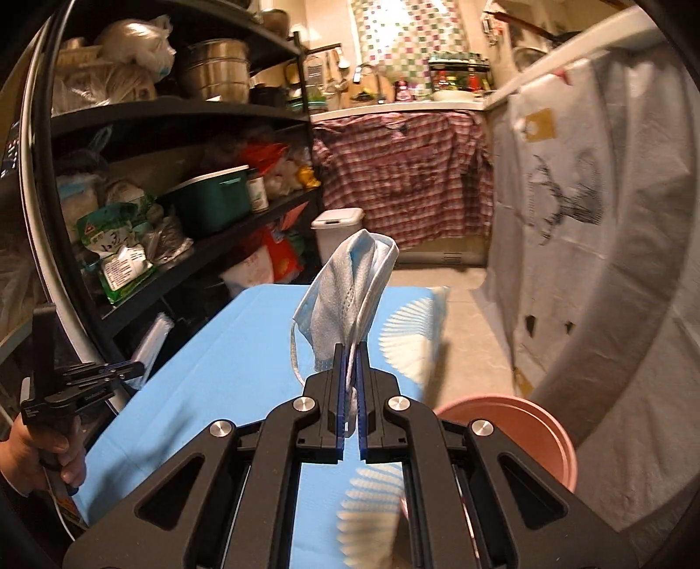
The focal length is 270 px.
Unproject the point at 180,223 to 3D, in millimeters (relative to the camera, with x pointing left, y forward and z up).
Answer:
(439, 580, 163)

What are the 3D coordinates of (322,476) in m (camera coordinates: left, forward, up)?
(0.031, 0.248, -0.214)

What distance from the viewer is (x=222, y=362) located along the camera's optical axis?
43.8cm

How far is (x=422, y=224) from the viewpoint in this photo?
3.982 ft

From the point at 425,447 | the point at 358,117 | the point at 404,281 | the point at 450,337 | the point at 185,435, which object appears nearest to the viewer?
the point at 425,447

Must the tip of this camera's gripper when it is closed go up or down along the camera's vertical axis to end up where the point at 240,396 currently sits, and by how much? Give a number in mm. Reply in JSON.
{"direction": "down", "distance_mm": 132}

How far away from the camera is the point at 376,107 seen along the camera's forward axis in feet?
3.339

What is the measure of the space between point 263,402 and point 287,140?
1.219 metres

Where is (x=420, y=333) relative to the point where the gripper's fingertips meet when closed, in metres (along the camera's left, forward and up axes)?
(-0.121, 0.321, -0.044)

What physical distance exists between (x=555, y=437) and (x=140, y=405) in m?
0.674

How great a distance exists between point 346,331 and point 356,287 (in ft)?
0.062

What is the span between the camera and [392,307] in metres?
0.539

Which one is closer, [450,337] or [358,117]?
[450,337]

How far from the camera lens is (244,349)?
1.533ft

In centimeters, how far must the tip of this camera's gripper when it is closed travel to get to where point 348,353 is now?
2.4

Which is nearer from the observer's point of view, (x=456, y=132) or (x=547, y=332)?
(x=547, y=332)

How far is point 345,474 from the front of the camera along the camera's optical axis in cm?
24.8

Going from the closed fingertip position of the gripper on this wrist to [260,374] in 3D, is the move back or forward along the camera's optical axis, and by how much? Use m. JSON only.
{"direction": "forward", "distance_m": 0.278}

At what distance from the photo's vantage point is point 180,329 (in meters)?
0.630

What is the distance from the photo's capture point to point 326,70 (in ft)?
4.603

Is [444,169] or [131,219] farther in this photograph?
[444,169]

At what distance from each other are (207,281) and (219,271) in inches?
2.06

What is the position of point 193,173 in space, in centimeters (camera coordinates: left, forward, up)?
(59.9, 83.5, 43.1)

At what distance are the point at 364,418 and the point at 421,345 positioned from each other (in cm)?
37.1

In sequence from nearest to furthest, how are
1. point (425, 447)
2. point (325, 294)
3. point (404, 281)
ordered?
point (425, 447), point (325, 294), point (404, 281)

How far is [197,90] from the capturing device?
2.008ft

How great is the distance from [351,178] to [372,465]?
3.879 feet
